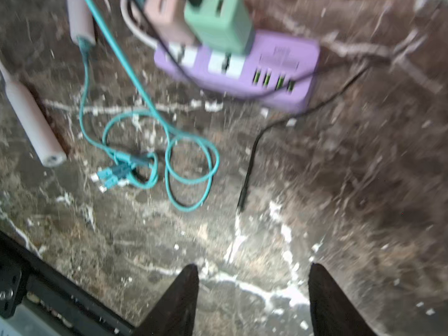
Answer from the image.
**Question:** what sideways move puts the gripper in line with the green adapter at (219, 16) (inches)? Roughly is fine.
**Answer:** 1 inch left

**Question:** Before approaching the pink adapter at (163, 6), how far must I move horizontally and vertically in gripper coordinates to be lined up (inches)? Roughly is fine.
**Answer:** 3 inches left, then 4 inches up

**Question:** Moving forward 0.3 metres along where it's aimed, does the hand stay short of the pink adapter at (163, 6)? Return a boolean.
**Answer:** false

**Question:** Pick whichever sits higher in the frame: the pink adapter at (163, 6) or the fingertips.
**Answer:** the pink adapter at (163, 6)

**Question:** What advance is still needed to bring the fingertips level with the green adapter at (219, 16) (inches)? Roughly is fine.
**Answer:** 4 inches

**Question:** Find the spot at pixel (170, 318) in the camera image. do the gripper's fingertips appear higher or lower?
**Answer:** higher

